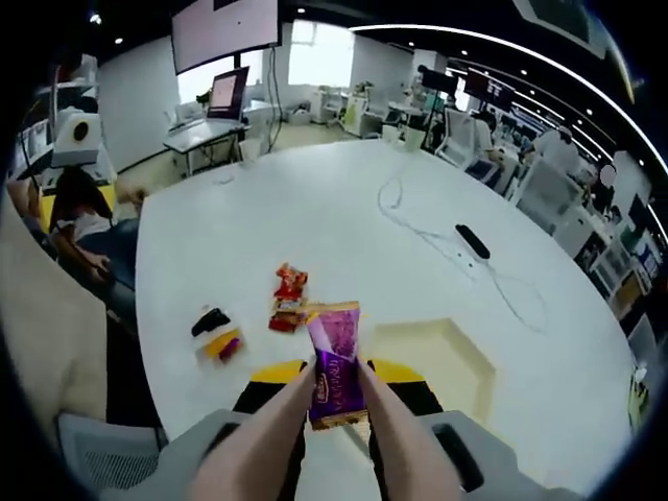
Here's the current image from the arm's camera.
Estimate depth: the tray near (459, 360). I need it in cm. Round it.
Answer: 26
Could you estimate how far pixel (377, 144) is from the camera (cm)? Round it.
Answer: 91
How much distance separates the camera from pixel (251, 288) (cm)? Round it.
Answer: 32
I want to know how far pixel (381, 310) is from the camera. I need it in cm. Round it.
Answer: 32
